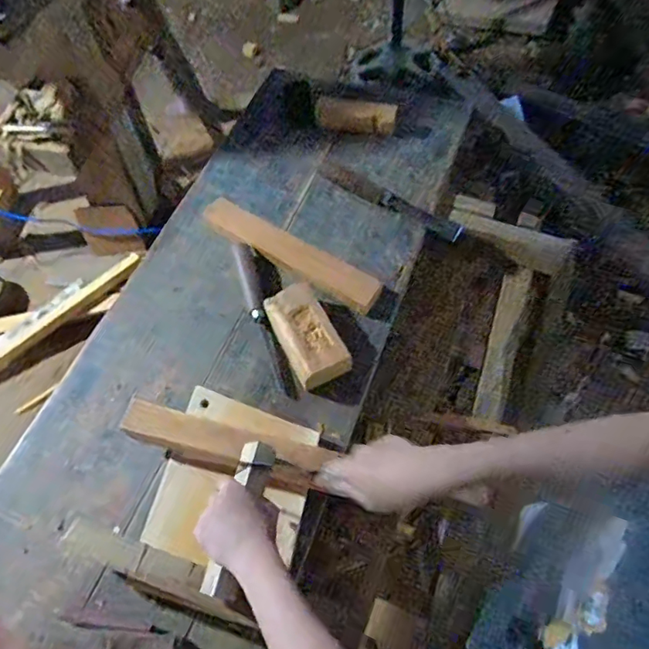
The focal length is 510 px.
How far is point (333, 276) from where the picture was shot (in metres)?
0.78

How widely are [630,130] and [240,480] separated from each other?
731 mm

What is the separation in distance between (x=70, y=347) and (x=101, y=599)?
3.959 ft

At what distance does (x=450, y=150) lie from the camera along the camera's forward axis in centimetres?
91.9

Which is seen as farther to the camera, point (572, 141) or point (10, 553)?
point (572, 141)

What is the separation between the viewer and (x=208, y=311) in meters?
0.79

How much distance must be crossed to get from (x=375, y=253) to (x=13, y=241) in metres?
1.48

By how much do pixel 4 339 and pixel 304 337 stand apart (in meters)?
1.33

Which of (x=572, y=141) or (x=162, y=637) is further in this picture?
(x=572, y=141)

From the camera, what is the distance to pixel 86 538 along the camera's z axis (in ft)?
1.80

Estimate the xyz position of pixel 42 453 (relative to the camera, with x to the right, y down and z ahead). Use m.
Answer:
(-0.380, 0.173, 0.675)

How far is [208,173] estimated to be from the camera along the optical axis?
36.72 inches

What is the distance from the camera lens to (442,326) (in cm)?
85.7

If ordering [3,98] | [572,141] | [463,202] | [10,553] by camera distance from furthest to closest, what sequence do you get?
[3,98] > [463,202] > [572,141] > [10,553]

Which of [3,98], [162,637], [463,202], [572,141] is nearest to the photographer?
[162,637]

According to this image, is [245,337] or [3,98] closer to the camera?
[245,337]

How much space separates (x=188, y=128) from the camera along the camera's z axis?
7.339ft

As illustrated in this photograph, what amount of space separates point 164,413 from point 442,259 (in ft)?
1.70

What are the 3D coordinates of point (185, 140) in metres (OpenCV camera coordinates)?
(-0.610, -0.806, 2.234)

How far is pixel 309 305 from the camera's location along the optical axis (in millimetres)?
737

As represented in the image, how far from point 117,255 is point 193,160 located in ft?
1.60

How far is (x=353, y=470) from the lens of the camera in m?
0.48

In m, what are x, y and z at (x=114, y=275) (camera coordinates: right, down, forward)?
(-0.665, -0.156, 1.605)
